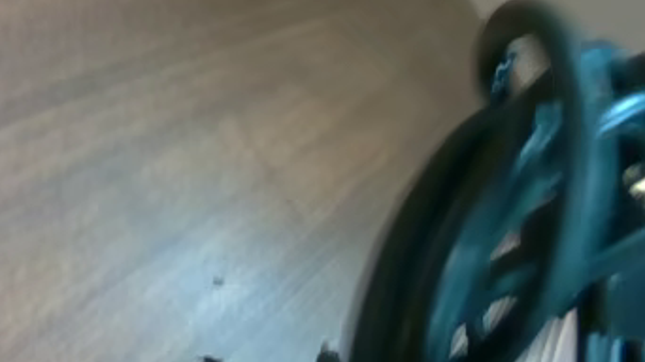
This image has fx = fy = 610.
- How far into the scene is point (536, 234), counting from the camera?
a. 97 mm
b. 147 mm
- a
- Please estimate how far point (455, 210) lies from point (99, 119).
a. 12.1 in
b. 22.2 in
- a
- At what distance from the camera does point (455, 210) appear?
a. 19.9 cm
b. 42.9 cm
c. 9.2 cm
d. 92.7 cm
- c
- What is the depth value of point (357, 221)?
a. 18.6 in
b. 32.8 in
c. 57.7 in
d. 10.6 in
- a
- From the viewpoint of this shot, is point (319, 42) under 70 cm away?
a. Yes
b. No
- a
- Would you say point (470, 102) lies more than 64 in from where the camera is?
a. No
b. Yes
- a
